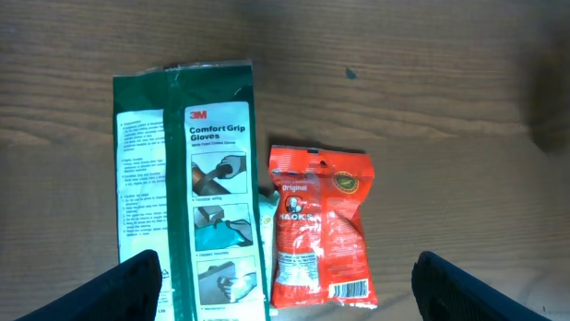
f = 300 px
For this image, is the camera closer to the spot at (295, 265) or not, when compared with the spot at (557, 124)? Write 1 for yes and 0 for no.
1

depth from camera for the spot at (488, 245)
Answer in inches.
14.5 inches

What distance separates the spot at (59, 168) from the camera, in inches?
11.1 inches

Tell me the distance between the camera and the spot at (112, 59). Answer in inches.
11.8 inches

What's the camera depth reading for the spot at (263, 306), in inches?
10.4 inches

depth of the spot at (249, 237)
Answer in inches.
10.5 inches

